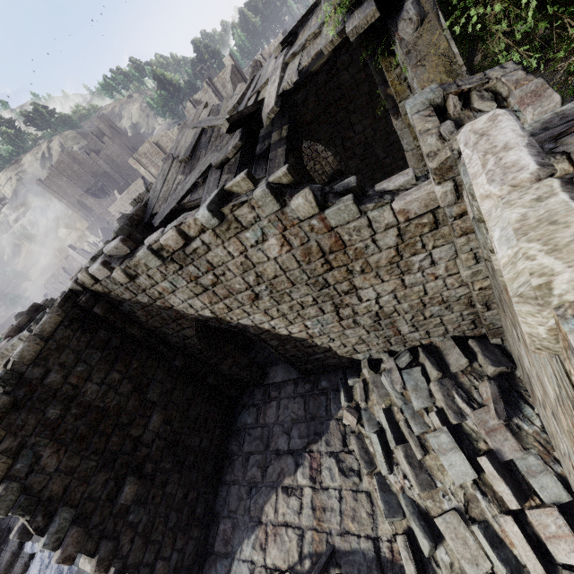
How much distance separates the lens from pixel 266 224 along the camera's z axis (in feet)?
17.4

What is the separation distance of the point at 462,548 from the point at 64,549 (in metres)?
8.06

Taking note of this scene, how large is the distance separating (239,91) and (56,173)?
249ft

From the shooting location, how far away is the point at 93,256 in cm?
775

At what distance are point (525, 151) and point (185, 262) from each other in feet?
20.1

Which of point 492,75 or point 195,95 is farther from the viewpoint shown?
point 195,95

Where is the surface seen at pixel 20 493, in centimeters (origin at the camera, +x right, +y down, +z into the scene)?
(-552, 428, 594)

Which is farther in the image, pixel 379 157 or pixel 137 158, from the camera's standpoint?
pixel 137 158

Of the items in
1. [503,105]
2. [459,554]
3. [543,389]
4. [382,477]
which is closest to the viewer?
[543,389]

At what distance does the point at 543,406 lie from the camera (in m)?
3.95

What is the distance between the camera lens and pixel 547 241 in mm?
852

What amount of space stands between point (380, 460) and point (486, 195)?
23.0 ft

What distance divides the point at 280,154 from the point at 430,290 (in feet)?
18.6

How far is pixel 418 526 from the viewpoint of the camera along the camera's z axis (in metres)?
5.51

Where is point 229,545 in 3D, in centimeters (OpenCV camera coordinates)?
(-163, 731, 811)

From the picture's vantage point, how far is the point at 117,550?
6.81m

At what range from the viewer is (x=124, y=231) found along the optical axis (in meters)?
9.56

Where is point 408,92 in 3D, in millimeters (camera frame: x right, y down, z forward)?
(3007, -4805, 7102)

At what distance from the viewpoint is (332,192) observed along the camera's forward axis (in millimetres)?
5035

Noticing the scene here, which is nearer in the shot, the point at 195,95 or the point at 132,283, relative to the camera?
the point at 132,283

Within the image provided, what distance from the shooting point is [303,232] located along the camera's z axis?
529 cm

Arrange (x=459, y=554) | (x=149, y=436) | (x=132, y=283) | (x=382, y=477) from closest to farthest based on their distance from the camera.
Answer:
(x=459, y=554)
(x=382, y=477)
(x=132, y=283)
(x=149, y=436)

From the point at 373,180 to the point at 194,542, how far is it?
51.4 ft
